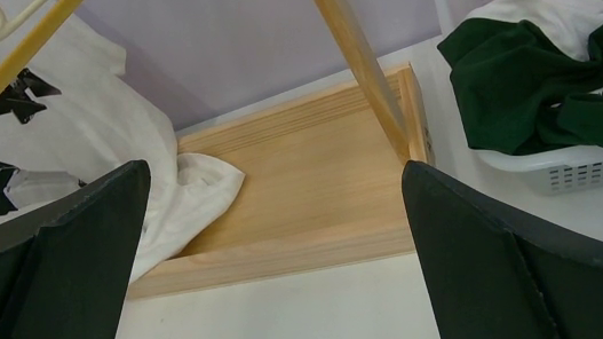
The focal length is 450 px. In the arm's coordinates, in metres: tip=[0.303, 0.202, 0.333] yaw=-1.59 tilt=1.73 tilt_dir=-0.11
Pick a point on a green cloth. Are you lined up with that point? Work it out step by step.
Green cloth: at (524, 103)
Spot straight below the gripper: below the image
Error right in the image ≈ 0.117 m
Error up in the image ≈ 0.179 m
Image right, in the arm's axes = (cos(yaw), sin(yaw)) = (cos(-1.59), sin(-1.59)) = (-0.019, -1.000)
Image up, in the arm's axes = (-sin(yaw), cos(yaw)) = (1.000, -0.019)
Move = error right × image right + error up × image up = 0.117 × (-0.019, -1.000) + 0.179 × (1.000, -0.019) = (0.177, -0.120) m
Goal = tip + move = (0.303, 0.202) + (0.177, -0.120) = (0.480, 0.082) m
Distance to move = √(0.177² + (-0.120)²) = 0.214 m
Lined up (within 0.02 m)? 0.214 ≥ 0.02, so no
